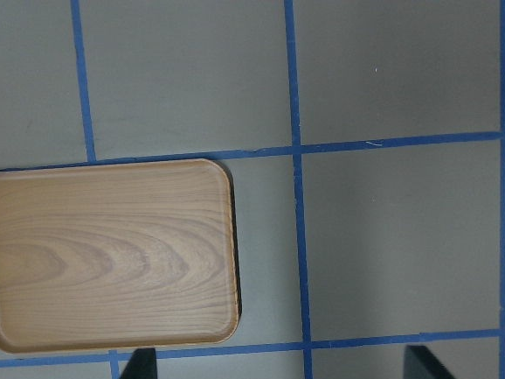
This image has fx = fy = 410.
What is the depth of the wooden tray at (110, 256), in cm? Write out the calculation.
True size ≈ 22.4 cm
Edges: (99, 166), (110, 346)
Size in the image = √((110 - 99)² + (346 - 166)²) = 180 px
Distance from the camera = focal length × true size / size in the image = 410 × 22.4 / 180 = 51.0 cm
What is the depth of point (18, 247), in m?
0.494
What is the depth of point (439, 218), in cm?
48.6
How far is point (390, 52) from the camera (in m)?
0.465
